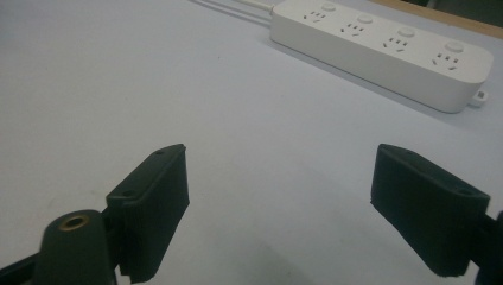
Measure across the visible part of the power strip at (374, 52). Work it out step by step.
Physical size: about 18.9 cm
Opposite edges: (272, 21), (481, 85)
Apparent size = sqrt((481 - 272)^2 + (85 - 21)^2) = 219 px
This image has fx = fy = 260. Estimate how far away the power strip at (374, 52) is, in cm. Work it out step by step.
Depth = focal length * physical size / apparent size = 260 * 18.9 / 219 = 22.4 cm
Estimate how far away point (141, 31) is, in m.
0.296
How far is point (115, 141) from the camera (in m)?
0.186
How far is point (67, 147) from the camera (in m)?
0.181
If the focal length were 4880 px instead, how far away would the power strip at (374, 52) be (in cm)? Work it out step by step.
Depth = focal length * physical size / apparent size = 4880 * 18.9 / 219 = 421.2 cm
